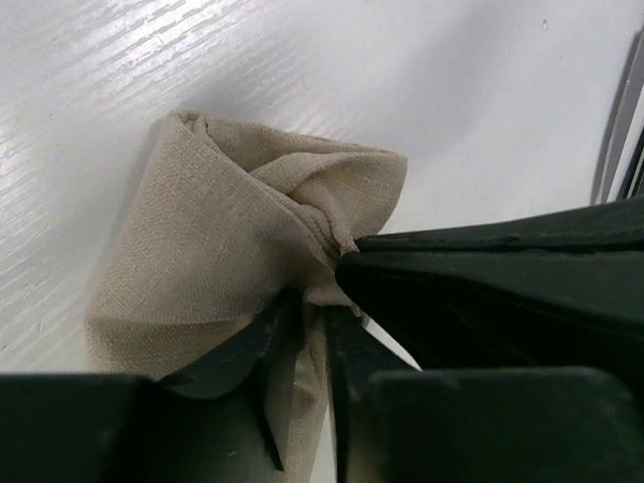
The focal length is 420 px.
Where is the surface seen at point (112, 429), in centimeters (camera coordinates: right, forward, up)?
(-1.6, 3.1, -1.4)

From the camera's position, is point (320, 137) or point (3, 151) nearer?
point (3, 151)

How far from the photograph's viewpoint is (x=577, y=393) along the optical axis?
3.2 centimetres

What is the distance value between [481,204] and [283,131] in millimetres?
115

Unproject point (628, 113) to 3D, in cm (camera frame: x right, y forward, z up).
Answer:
(18.9, 25.6, 7.9)

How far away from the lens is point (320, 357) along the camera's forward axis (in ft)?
0.461

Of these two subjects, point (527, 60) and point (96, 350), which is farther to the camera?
point (527, 60)

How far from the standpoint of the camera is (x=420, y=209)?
192 millimetres

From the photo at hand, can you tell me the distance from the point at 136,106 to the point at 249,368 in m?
0.089

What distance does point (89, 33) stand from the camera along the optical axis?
116mm

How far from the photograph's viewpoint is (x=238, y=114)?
14.1 cm

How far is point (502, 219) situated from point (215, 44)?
0.549 feet

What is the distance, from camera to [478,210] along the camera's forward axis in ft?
0.697

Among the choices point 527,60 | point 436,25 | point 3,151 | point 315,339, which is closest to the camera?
point 3,151

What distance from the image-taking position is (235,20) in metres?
0.134

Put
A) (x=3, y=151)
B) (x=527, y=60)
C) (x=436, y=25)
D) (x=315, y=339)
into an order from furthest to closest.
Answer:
(x=527, y=60), (x=436, y=25), (x=315, y=339), (x=3, y=151)

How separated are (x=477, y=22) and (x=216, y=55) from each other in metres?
0.119

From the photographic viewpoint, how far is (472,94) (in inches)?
7.58

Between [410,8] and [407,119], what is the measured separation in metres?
0.042

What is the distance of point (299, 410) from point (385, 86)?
127 mm

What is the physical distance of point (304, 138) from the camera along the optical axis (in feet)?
0.463

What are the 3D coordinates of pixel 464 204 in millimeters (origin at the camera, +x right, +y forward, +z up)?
(70, 206, 18)

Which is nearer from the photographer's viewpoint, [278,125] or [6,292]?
[6,292]
